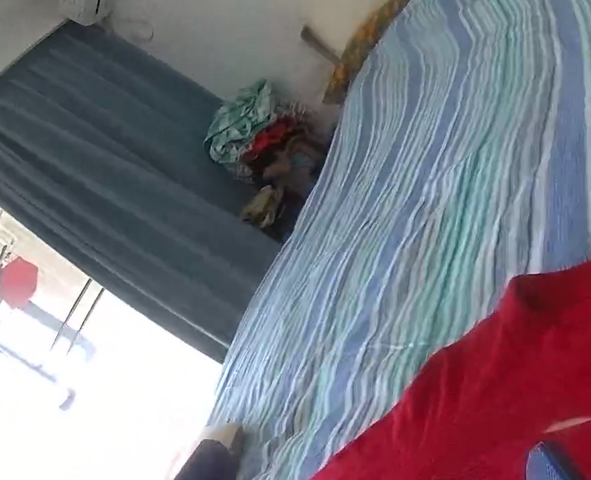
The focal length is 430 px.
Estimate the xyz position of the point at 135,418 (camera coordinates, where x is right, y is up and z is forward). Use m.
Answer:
(-0.961, -0.964, 2.186)

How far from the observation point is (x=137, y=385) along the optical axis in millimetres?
2224

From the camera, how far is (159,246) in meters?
1.904

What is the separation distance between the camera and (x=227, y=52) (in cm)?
216.8

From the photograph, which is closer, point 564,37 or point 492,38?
point 564,37

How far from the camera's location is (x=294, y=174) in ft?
7.469

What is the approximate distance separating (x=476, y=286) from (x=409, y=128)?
736 millimetres

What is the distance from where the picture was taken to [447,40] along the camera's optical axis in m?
1.117

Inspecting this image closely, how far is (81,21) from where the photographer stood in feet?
6.920

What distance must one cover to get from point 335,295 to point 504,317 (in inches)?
16.62

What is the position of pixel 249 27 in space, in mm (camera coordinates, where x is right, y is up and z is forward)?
(-271, 1091, 1986)

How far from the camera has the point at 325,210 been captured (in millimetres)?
1240

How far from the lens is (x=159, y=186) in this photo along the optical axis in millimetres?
2003

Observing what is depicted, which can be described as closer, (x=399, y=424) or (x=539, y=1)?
(x=399, y=424)

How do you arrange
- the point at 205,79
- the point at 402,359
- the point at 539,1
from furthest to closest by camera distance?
the point at 205,79
the point at 539,1
the point at 402,359

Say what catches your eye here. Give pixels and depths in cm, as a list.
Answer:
- blue curtain (107, 144): 200.7 cm

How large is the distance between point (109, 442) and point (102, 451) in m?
0.081

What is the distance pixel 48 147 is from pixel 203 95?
97.6 cm
